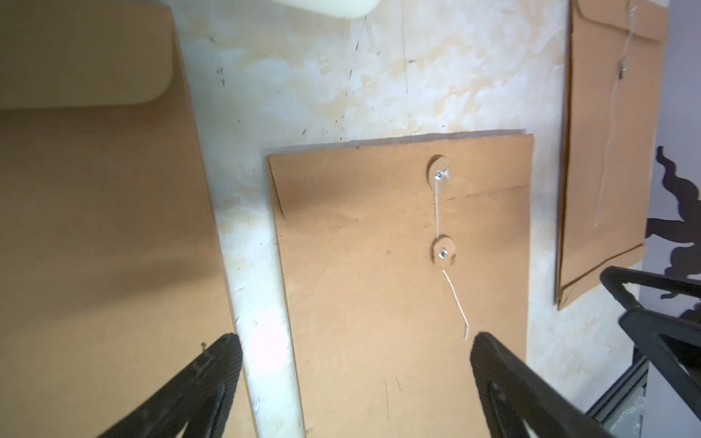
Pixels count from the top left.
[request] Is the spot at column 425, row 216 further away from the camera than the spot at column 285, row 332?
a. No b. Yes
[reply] b
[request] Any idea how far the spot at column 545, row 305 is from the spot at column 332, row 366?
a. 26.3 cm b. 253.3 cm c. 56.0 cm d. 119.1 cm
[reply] a
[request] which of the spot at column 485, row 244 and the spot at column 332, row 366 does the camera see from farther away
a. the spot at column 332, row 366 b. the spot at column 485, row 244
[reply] b
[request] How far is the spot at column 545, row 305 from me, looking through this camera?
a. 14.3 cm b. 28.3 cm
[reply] b
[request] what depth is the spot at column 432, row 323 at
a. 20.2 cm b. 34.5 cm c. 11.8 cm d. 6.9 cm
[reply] a
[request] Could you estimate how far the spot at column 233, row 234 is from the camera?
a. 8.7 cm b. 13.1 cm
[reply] b
